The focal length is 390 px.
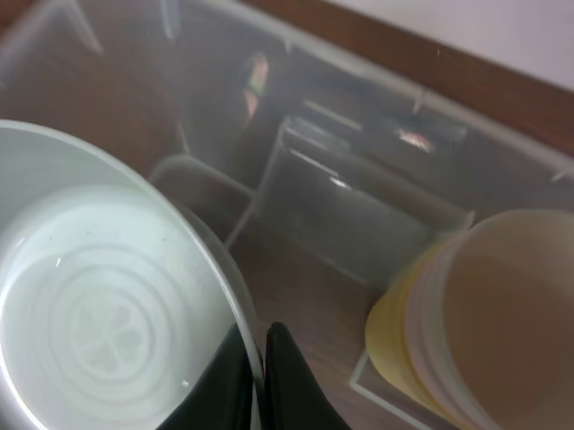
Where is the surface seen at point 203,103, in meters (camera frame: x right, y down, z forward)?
(-0.043, -0.058, 0.197)

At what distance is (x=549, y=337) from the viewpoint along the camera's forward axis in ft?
0.41

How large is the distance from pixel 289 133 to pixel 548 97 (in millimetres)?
251

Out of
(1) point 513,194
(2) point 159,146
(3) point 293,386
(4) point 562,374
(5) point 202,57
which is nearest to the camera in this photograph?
(3) point 293,386

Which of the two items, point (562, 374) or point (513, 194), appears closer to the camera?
point (562, 374)

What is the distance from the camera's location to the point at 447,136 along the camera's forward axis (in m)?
0.14

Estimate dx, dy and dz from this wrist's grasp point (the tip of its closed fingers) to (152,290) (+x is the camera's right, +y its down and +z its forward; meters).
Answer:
(-0.032, -0.012, 0.018)

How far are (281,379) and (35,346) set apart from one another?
0.295ft

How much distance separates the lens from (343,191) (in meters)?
0.19

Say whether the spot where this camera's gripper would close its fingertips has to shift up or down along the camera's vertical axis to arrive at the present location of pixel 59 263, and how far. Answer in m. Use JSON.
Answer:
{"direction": "up", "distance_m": 0.019}

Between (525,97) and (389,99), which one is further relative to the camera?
(525,97)

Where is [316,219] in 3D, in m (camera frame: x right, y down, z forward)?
(0.019, 0.003, 0.261)

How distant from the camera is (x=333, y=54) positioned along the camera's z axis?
31.0 cm

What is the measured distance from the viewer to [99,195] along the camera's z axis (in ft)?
0.38

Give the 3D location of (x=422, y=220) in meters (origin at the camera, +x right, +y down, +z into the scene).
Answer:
(0.060, 0.002, 0.179)

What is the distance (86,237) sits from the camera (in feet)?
0.38

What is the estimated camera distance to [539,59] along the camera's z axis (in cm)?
30.6

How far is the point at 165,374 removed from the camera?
0.374 feet

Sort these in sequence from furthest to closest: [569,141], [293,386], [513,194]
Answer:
[569,141] → [513,194] → [293,386]

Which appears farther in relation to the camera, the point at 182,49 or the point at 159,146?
the point at 159,146

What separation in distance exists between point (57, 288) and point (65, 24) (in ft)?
0.33

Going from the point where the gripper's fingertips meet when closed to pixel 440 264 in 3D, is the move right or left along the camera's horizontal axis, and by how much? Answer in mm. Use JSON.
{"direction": "right", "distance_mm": 60}

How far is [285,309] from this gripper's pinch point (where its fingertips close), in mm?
146

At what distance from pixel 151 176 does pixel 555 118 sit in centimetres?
30.4

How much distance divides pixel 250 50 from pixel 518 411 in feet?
0.49

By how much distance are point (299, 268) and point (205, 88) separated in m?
0.12

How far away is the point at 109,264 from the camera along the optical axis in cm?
11.4
